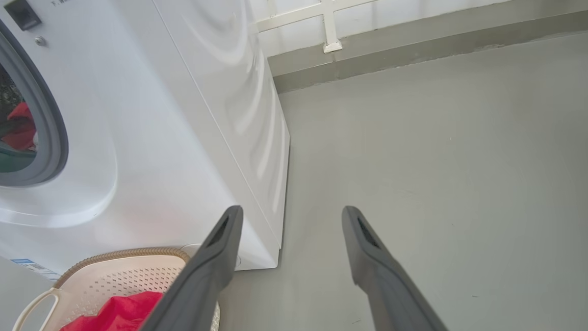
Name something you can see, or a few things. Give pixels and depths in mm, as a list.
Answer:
- basket [127,274]: 439 mm
- grey rubber gasket [44,116]: 262 mm
- washing machine [188,116]: 252 mm

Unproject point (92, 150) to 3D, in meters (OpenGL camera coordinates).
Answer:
(-0.245, 0.019, -0.294)

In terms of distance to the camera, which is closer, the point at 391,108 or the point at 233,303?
the point at 233,303

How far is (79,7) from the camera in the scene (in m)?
0.183

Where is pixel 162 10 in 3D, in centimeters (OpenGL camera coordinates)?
(-12.1, 14.2, -23.6)

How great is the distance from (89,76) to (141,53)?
0.189 ft

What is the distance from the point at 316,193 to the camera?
608mm

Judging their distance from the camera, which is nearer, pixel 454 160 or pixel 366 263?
pixel 366 263

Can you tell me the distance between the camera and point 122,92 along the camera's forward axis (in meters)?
0.226

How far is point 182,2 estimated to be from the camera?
0.902 ft

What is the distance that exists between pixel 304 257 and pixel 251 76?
0.365 meters

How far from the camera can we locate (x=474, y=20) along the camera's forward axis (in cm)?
99.0

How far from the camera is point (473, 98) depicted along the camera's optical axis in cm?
74.4

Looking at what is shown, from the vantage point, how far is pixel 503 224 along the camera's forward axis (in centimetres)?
44.4

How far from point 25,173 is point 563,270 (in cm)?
80.9

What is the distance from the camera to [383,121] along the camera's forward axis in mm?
766

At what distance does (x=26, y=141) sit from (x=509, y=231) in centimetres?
82.3

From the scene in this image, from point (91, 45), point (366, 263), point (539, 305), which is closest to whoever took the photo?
point (366, 263)
